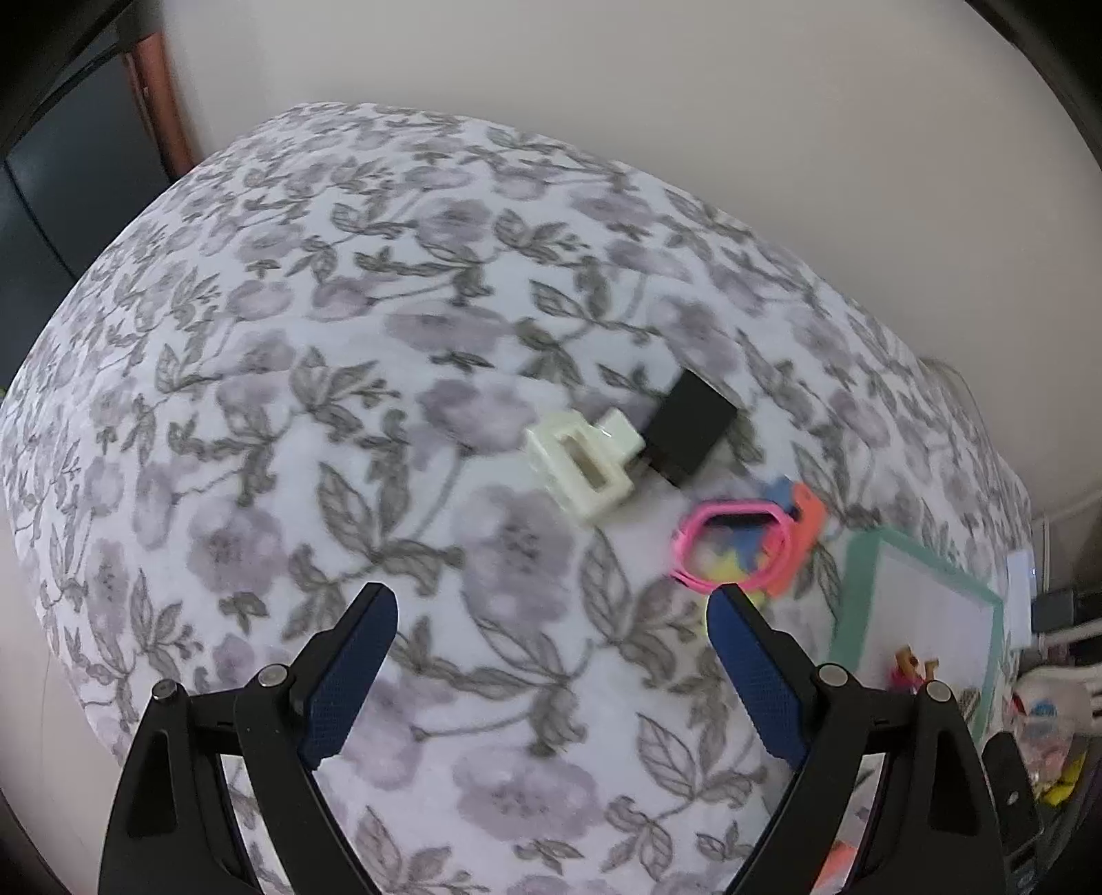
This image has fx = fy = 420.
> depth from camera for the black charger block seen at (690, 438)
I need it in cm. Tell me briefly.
Approximately 21 cm.
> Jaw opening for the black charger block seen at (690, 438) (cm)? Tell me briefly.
Looks like 4 cm.
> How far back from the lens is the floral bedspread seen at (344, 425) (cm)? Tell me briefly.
Looks like 22 cm.
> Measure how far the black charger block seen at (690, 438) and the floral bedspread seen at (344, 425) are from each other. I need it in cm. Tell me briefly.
About 19 cm.
